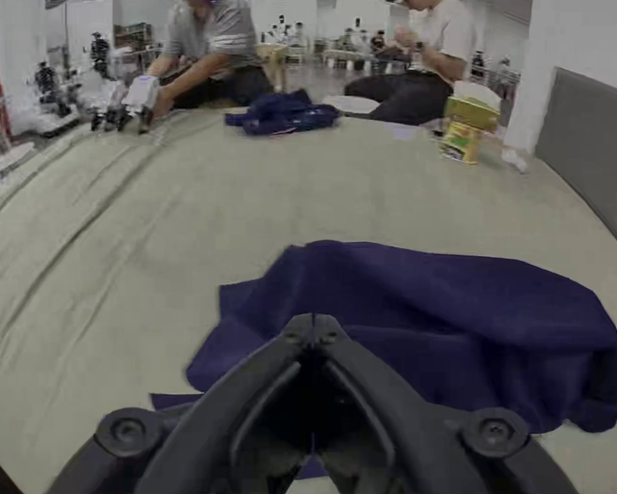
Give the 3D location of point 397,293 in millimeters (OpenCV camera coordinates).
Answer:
(94, 51, 274)

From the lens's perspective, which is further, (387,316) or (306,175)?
(306,175)

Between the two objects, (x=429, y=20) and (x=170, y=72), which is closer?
(x=429, y=20)

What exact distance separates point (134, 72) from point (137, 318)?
7.089m

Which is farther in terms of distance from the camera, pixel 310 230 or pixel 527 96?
pixel 527 96

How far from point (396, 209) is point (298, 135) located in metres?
0.390

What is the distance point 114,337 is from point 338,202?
0.388m

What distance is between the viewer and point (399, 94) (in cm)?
96.0

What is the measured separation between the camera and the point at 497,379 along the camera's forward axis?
0.656 ft

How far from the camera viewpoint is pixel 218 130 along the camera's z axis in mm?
705

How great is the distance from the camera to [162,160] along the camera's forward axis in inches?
21.78

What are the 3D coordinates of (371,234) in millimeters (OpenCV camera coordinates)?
(93, -17, 395)

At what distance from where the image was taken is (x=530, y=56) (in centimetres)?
81.0

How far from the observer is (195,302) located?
295 millimetres

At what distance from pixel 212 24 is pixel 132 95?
49.4 centimetres

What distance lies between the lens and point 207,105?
1.101 metres

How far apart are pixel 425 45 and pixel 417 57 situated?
4.15 inches

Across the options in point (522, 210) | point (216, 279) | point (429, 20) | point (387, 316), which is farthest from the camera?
point (429, 20)

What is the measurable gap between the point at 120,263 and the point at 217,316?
176 millimetres

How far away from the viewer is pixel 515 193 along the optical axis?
0.525 m

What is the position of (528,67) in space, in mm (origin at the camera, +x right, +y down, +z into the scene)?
(1162, -882, 856)

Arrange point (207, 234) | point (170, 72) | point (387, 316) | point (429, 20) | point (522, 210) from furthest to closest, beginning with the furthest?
point (170, 72), point (429, 20), point (522, 210), point (207, 234), point (387, 316)

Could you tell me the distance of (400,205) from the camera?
1.493 feet
